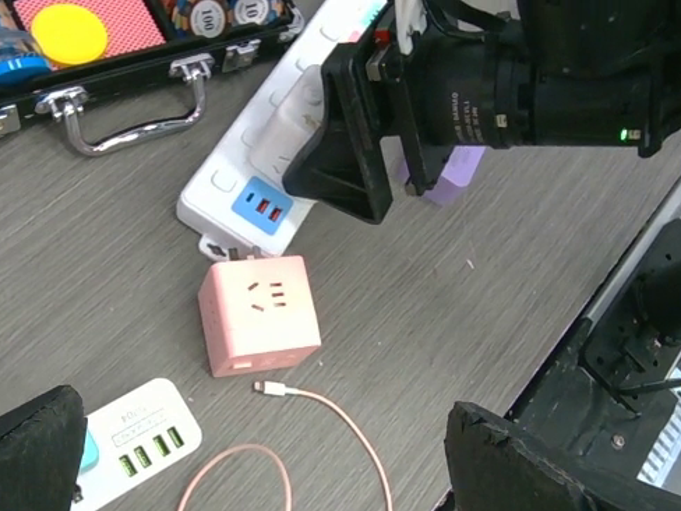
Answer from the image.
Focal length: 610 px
Operator: When the white power strip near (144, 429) is dragged toward the photo's centre, which side of it trails, left or right?
Robot: left
Operator: Which direction, right or left, would the white power strip travel in this view if relocated to the gripper's other side?
Robot: right
